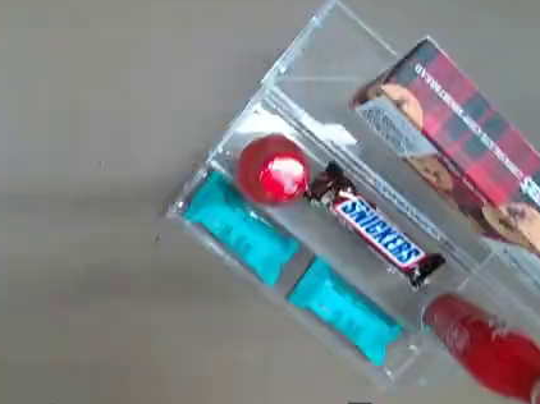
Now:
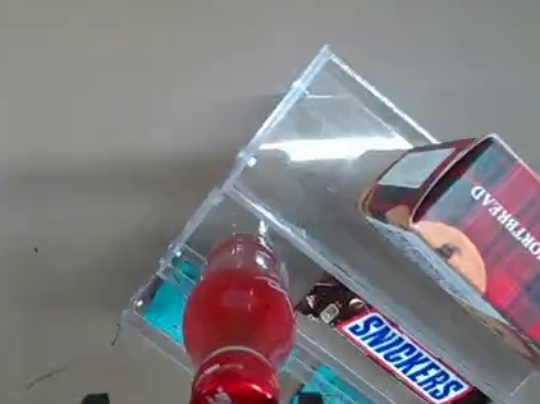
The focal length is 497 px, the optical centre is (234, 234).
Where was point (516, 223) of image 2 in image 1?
[440, 87]
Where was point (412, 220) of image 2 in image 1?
[382, 84]
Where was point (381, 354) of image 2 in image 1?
[363, 228]
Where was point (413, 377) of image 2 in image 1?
[386, 246]
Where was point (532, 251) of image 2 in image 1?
[448, 103]
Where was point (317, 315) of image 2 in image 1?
[319, 199]
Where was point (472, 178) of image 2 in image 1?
[416, 60]
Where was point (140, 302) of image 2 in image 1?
[181, 203]
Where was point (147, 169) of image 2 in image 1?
[190, 102]
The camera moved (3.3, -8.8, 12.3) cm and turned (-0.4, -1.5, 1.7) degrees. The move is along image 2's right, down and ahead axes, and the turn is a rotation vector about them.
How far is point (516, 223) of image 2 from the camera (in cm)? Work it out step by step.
In image 1: (440, 87)
Lens distortion: small
With the camera's turn undone = (440, 87) rotated by (0.4, 1.5, -1.7) degrees = (451, 75)
Shift in y = 75 - 223 = -148 px
Pixels from centre = 75 - 234 = -159 px
Depth = (focal length · move down - pixels from centre · move ahead) / shift = (497 · (-8.8) - (-159) · 12.3) / (-148) = (-4373.6 - (-1955.7)) / (-148) = -2417.9 / (-148) = 16.3 cm
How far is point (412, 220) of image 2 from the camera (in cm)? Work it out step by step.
In image 1: (382, 84)
Lens distortion: small
With the camera's turn undone = (382, 84) rotated by (0.4, 1.5, -1.7) degrees = (392, 74)
Shift in y = 74 - 220 = -146 px
Pixels from centre = 74 - 234 = -160 px
Depth = (focal length · move down - pixels from centre · move ahead) / shift = (497 · (-8.8) - (-160) · 12.3) / (-146) = (-4373.6 - (-1968)) / (-146) = -2405.6 / (-146) = 16.5 cm
